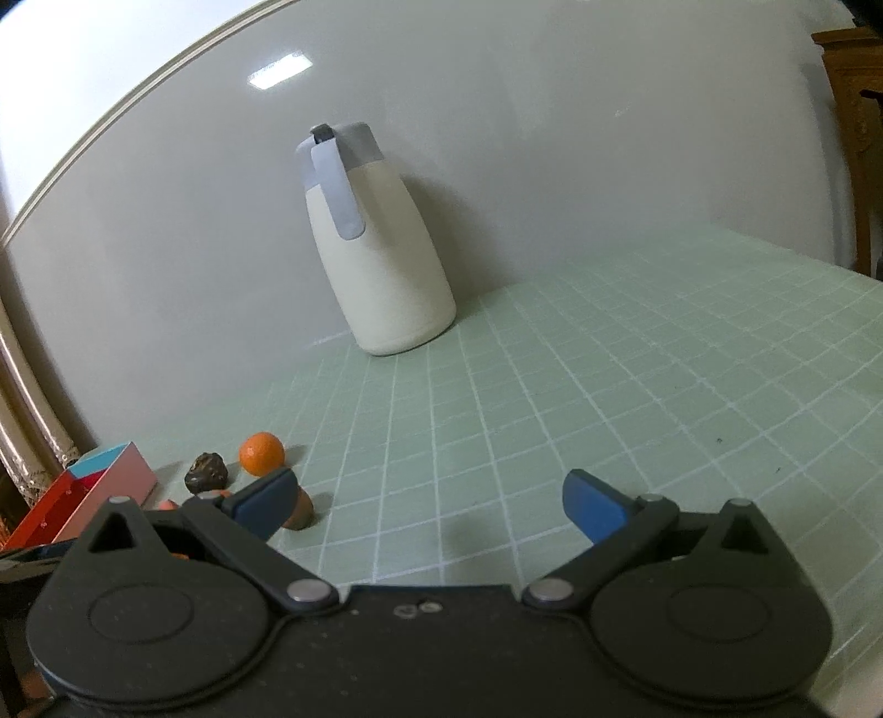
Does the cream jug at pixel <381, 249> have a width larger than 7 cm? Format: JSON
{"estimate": true}
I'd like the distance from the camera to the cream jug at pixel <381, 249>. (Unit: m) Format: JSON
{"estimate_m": 0.404}
